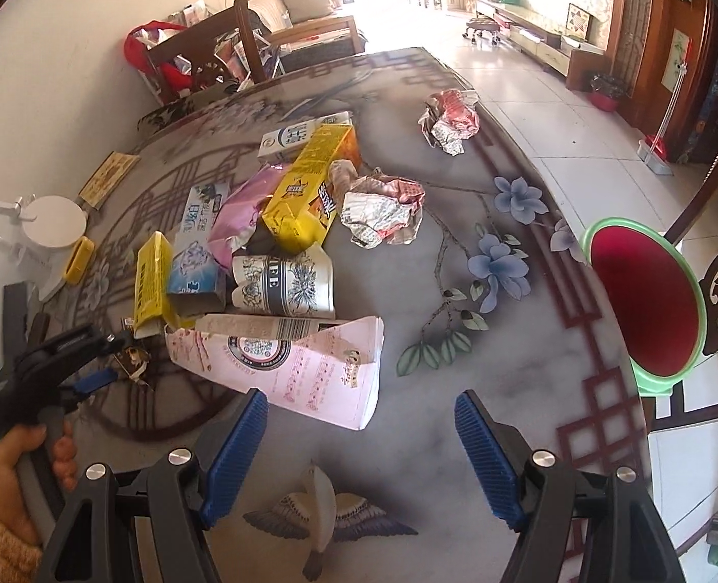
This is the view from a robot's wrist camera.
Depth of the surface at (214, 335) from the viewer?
198 millimetres

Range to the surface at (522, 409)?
193 millimetres

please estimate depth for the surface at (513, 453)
74 millimetres

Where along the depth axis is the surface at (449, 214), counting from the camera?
283 millimetres

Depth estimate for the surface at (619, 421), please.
165 millimetres

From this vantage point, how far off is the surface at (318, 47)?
1601 millimetres

